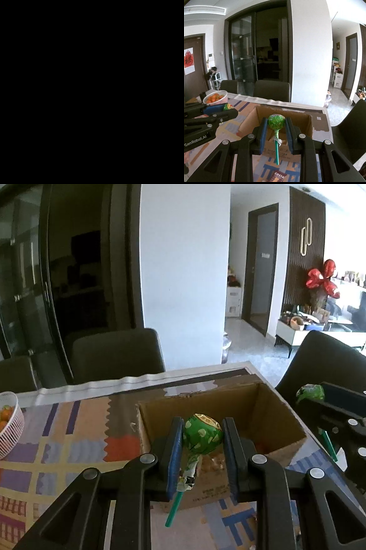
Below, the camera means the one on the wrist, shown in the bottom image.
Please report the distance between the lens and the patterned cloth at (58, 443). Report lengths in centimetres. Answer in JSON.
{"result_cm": 38.7}
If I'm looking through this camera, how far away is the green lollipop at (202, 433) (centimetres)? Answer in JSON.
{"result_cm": 10.3}
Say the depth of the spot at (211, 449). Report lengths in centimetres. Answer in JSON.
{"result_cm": 10.5}
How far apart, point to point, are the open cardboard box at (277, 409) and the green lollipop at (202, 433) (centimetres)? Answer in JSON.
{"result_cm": 24.6}
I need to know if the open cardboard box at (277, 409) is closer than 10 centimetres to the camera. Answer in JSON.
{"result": false}
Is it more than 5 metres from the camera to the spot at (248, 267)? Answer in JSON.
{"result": false}
